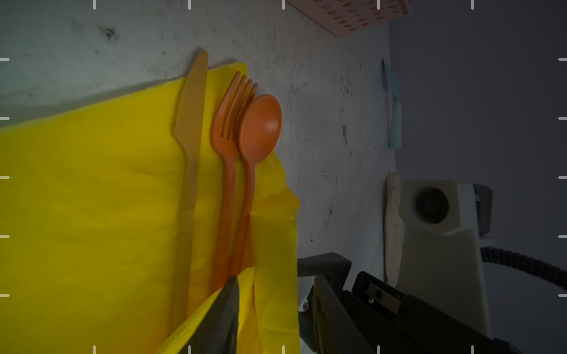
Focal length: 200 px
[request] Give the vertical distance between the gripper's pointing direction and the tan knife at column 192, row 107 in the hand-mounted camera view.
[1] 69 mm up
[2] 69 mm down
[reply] [1] 69 mm up
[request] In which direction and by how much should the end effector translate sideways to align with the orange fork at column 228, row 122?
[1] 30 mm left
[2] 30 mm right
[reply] [1] 30 mm left
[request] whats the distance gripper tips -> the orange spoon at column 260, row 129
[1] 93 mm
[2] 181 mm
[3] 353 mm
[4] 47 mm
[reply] [1] 93 mm
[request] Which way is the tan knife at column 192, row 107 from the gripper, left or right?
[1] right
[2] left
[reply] [2] left
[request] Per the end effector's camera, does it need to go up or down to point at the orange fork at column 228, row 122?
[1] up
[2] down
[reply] [1] up
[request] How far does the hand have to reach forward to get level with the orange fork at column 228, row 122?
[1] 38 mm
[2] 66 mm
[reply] [2] 66 mm
